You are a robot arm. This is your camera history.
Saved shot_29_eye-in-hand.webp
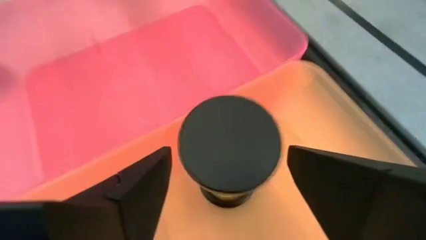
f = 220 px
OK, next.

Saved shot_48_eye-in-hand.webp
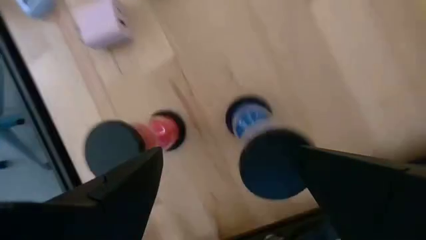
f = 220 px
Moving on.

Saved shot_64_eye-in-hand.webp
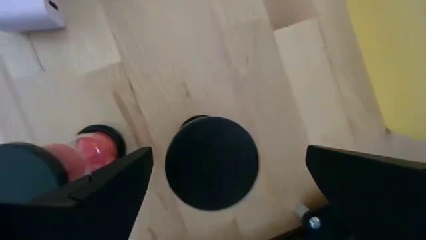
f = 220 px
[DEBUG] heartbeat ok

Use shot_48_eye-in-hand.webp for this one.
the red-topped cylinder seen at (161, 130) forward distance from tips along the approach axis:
4 inches.
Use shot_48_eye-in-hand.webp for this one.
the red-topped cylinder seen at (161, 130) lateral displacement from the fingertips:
Left by 2 inches.
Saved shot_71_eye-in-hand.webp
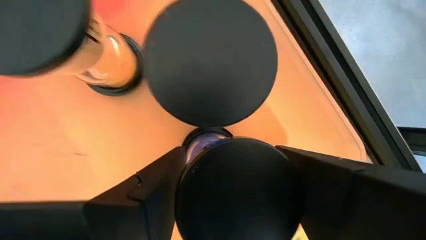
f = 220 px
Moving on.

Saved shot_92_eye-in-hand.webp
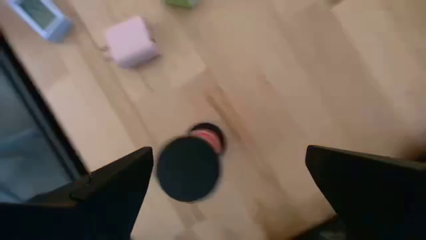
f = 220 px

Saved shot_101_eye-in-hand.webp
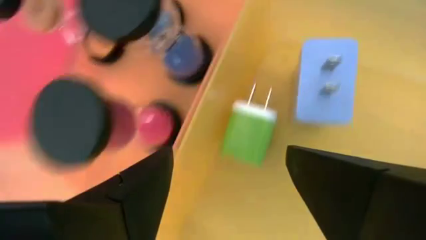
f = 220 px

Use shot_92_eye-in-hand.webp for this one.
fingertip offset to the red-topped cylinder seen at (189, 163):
Left by 1 inch; down by 1 inch; forward by 1 inch.
